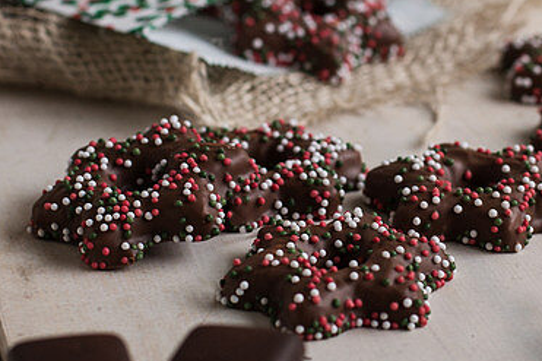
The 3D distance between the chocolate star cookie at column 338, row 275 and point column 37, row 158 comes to 96 mm.
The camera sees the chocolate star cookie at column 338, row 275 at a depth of 532 mm.
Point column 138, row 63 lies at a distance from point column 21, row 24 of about 31 mm.
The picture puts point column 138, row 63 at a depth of 618 mm.
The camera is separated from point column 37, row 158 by 594 mm.
